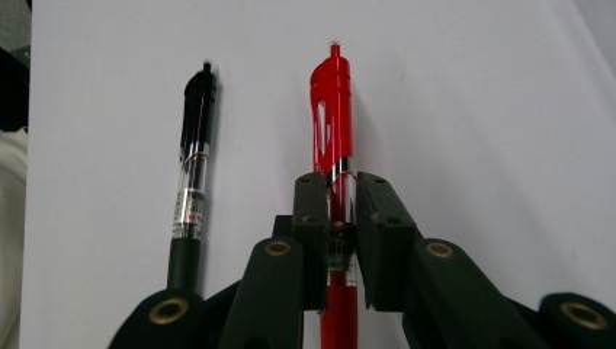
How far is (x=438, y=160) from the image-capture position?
0.143 metres

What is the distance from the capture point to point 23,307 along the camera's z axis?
135 millimetres

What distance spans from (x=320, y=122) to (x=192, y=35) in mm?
127

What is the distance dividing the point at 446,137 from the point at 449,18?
7.7cm

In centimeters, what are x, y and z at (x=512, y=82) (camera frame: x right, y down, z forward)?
(10.1, -4.6, 15.5)

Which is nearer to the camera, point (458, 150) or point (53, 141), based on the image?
point (458, 150)

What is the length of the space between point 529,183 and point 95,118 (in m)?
0.218

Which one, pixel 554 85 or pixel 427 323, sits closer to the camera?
pixel 427 323

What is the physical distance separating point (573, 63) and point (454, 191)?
95 mm

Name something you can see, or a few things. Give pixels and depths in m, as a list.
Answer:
- red pen [333,102]: 0.102 m

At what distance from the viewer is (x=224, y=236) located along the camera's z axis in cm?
13.9

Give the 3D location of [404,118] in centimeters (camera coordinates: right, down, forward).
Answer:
(4.7, -2.7, 15.3)

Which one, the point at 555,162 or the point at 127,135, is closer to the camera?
the point at 555,162

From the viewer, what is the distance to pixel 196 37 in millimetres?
189

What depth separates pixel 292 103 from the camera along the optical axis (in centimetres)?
16.3

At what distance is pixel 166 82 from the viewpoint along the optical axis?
0.582 ft

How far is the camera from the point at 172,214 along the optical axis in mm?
145

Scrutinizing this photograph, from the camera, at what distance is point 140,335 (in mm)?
49
